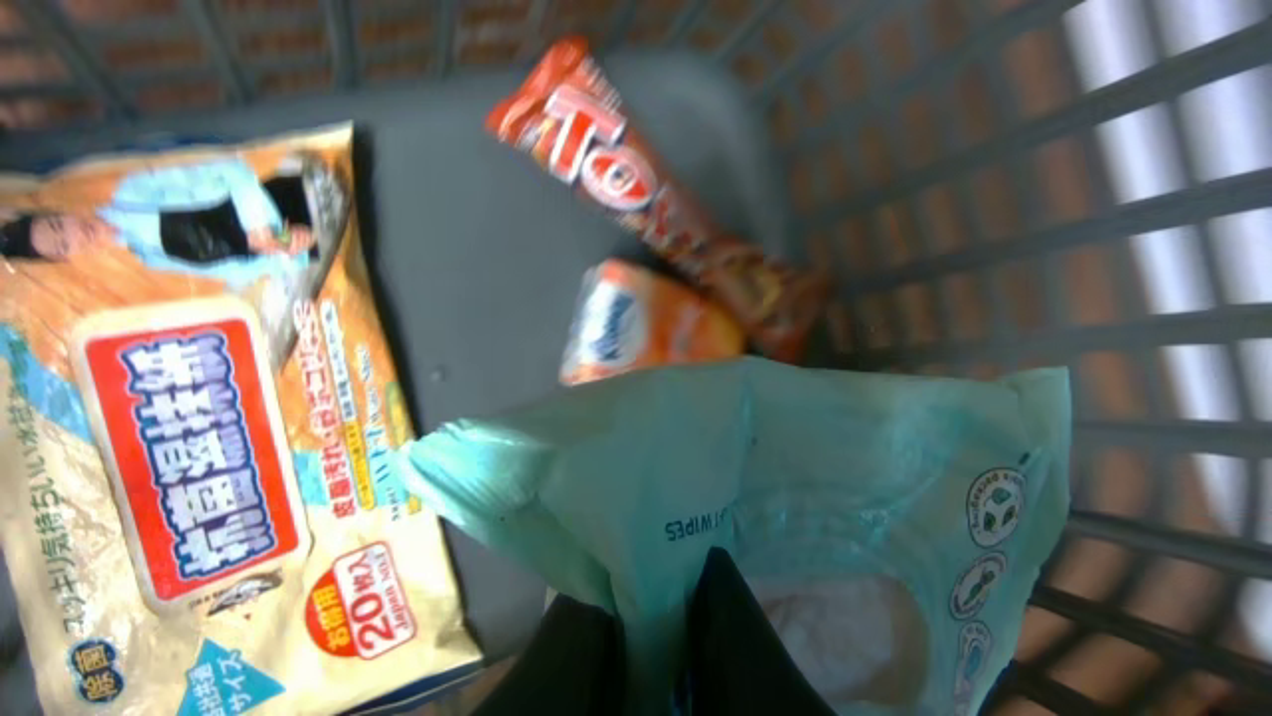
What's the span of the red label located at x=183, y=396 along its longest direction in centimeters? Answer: Best guess, 8.2 centimetres.
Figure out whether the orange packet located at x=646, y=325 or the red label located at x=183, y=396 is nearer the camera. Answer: The red label, it seems.
